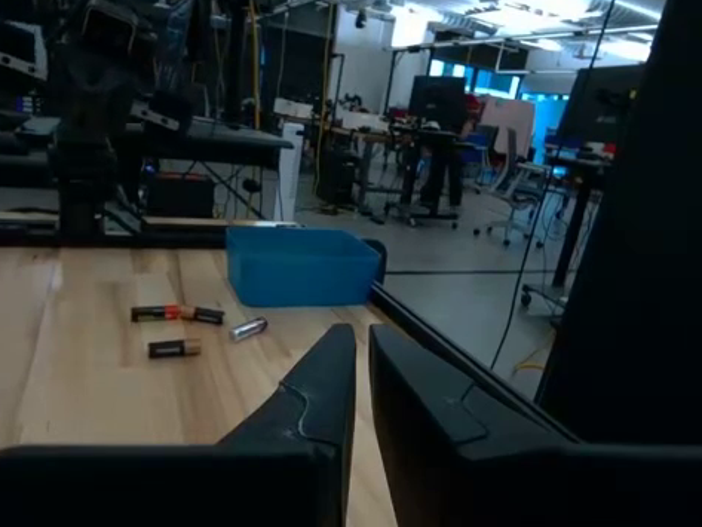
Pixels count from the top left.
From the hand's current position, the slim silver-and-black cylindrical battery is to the left.
